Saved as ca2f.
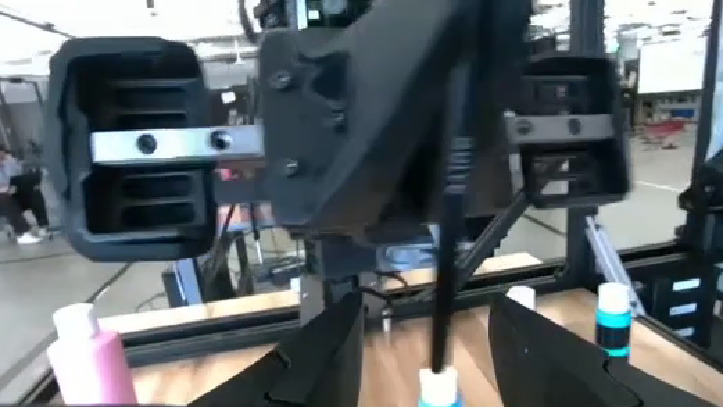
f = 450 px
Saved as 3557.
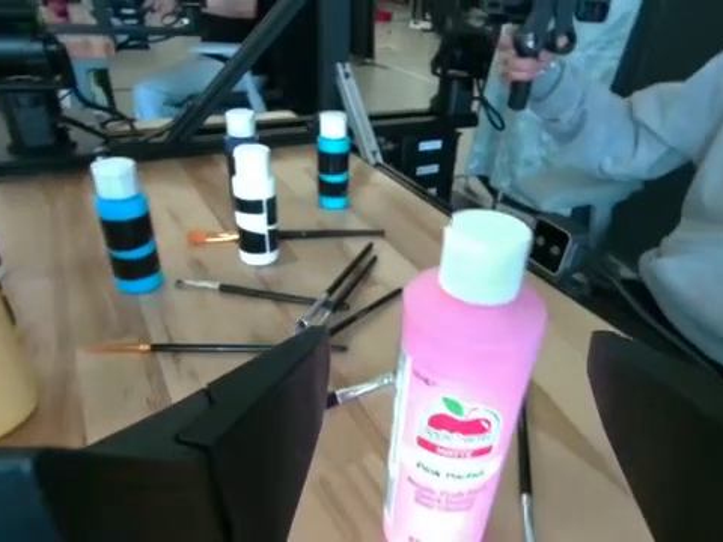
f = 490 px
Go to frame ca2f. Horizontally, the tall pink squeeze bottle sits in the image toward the left.
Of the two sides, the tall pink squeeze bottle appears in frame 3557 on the right.
